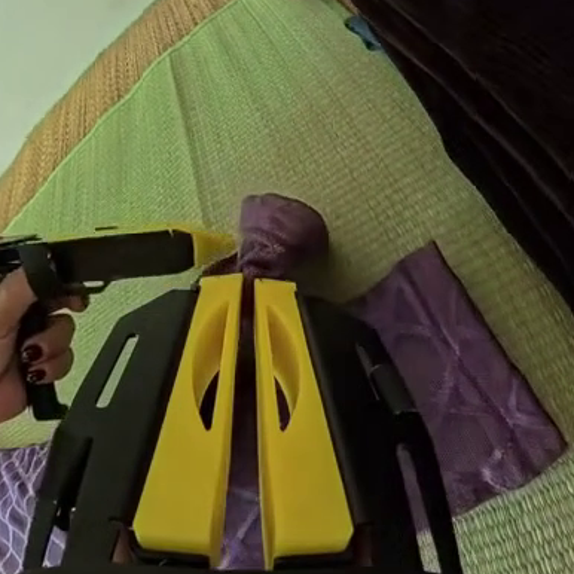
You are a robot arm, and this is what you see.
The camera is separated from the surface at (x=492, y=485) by 16 cm.
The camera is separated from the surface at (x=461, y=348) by 18 cm.
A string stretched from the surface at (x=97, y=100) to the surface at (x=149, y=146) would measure 27 cm.
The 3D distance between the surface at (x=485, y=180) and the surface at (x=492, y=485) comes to 13 cm.
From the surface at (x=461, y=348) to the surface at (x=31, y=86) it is 87 cm.
